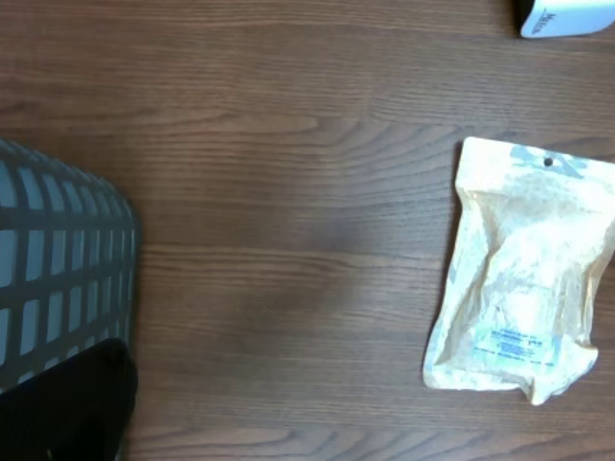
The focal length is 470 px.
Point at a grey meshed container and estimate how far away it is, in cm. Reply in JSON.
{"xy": [23, 225], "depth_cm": 22.1}
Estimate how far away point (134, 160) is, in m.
0.422
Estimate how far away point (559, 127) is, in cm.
44.9
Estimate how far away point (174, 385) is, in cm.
41.7
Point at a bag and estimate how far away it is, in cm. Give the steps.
Pixel: (546, 199)
Endpoints: (509, 388), (551, 151)
Size in the image = √((551 − 509)² + (388 − 151)²) = 241 px
Actual size ≈ 21.7 cm
Distance from the camera = focal length × actual size / size in the image = 470 × 21.7 / 241 = 42.3 cm
